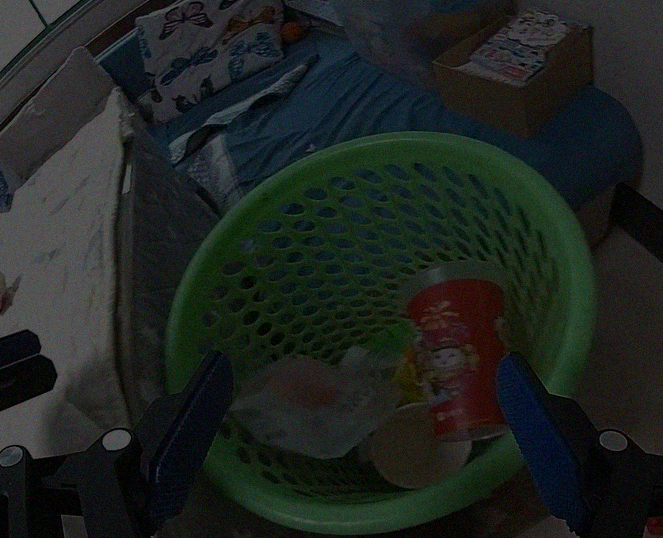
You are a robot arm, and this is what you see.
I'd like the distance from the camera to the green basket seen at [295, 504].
About 16.9 centimeters.
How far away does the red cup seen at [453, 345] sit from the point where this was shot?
Approximately 25.9 centimeters.
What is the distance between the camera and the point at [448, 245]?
I'd say 35.1 centimeters.
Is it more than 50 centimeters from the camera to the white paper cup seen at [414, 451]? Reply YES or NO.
NO.
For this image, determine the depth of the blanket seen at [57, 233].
Maybe 39.0 centimeters.
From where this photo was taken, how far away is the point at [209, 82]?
132.8 centimeters from the camera.
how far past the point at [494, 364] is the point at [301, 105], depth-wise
By about 72.6 centimeters.
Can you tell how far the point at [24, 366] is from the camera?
14.7 centimeters.
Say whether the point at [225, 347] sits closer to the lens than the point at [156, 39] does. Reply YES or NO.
YES.
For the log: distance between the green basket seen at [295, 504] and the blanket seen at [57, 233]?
Around 40.0 centimeters.
